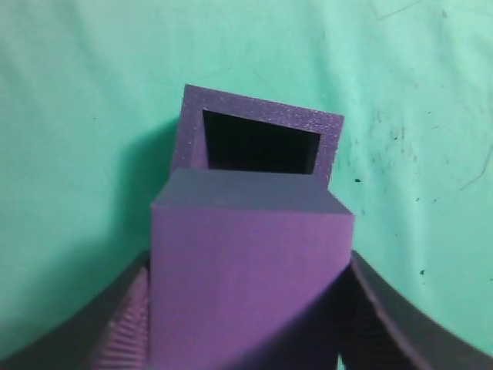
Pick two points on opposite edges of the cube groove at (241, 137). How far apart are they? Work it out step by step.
True span ≈ 7.6 cm
Edge pixels: (179, 127), (335, 154)
Span in pixels = √((335 − 179)² + (154 − 127)²) = 158 px
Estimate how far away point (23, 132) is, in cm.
28.0
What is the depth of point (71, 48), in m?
0.27
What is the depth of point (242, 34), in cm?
25.9
